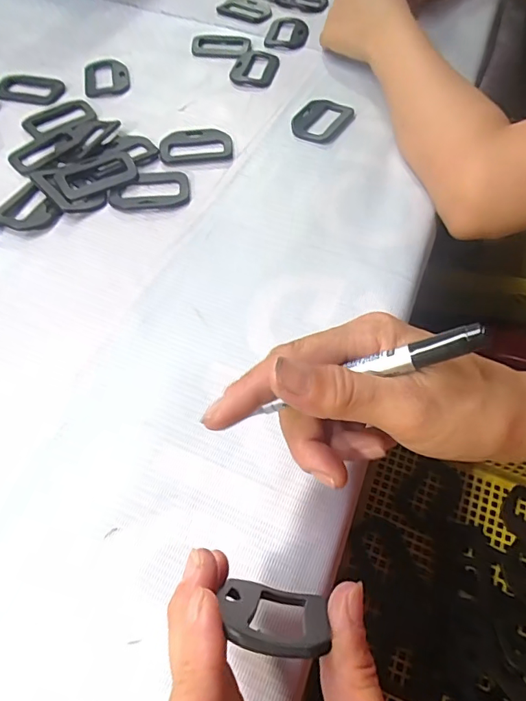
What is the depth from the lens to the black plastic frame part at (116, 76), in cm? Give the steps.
Opposite edges: (84, 78), (130, 78)
True size parallel to the image plane ≈ 4.5 cm
Size in the image = 130 - 84 = 46 px
Focal length ≈ 460 px
Depth = focal length × true size / size in the image = 460 × 4.5 / 46 = 45.0 cm
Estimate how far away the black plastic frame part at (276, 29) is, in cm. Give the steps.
Opposite edges: (266, 34), (308, 34)
True size parallel to the image plane ≈ 4.6 cm
Size in the image = 308 - 266 = 42 px
Depth = focal length × true size / size in the image = 460 × 4.6 / 42 = 50.4 cm
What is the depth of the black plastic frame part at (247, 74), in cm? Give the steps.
Opposite edges: (231, 69), (277, 69)
True size parallel to the image plane ≈ 4.7 cm
Size in the image = 277 - 231 = 46 px
Depth = focal length × true size / size in the image = 460 × 4.7 / 46 = 47.0 cm
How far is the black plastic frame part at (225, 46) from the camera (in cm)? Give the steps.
Opposite edges: (191, 45), (251, 48)
True size parallel to the image plane ≈ 6.4 cm
Size in the image = √((251 - 191)² + (48 - 45)²) = 60 px
Depth = focal length × true size / size in the image = 460 × 6.4 / 60 = 49.1 cm
